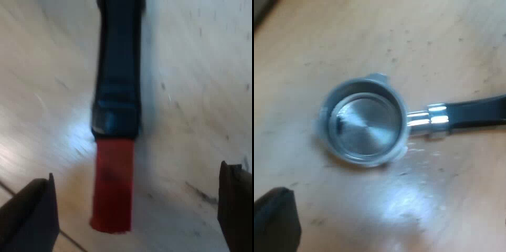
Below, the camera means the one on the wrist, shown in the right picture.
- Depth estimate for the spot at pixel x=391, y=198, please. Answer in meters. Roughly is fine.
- 0.23 m
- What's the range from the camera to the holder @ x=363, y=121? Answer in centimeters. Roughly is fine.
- 22 cm
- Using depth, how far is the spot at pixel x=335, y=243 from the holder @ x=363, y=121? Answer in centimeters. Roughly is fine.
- 9 cm
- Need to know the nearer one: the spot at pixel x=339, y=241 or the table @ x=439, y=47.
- the spot at pixel x=339, y=241
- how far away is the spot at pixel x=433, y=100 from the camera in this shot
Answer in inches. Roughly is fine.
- 10 in
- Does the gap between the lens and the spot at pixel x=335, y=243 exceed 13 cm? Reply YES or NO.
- YES
